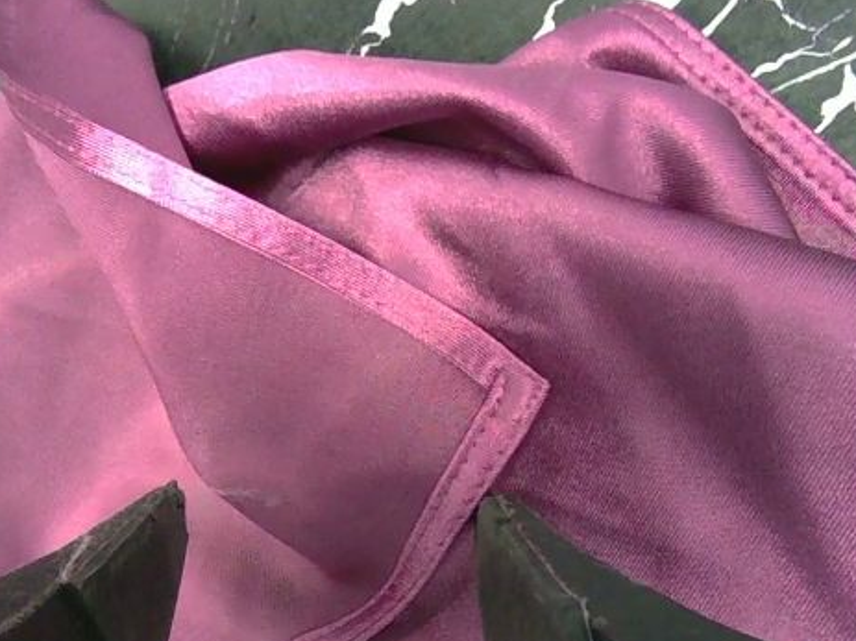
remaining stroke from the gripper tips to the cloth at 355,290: 1.6 cm
